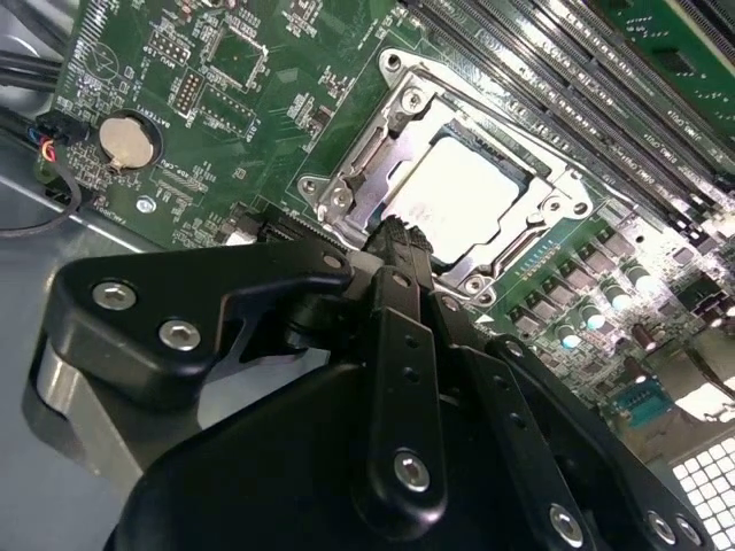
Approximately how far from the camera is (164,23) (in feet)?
0.498

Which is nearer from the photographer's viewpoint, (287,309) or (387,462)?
(387,462)

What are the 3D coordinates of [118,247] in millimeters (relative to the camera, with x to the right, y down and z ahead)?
(-104, -11, 190)

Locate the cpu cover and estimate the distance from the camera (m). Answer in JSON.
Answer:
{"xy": [374, 183], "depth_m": 0.173}

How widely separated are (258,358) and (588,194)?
0.479 feet

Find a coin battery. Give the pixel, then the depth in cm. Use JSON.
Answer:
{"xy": [125, 139], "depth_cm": 16.8}

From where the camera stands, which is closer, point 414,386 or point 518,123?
point 414,386

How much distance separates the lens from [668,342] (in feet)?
0.715

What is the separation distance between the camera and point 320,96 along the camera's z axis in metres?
0.163

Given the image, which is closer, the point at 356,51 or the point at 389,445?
the point at 389,445

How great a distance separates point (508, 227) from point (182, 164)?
0.432 ft

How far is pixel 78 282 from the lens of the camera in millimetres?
70

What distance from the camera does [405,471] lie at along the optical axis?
0.205 feet

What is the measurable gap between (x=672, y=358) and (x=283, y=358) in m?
0.198

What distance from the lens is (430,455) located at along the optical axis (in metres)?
0.067

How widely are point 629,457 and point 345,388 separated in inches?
2.41

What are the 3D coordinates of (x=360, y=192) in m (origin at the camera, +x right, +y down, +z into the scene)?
(-0.002, -0.031, 0.175)

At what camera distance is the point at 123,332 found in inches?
2.61

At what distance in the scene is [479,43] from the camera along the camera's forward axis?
0.149m
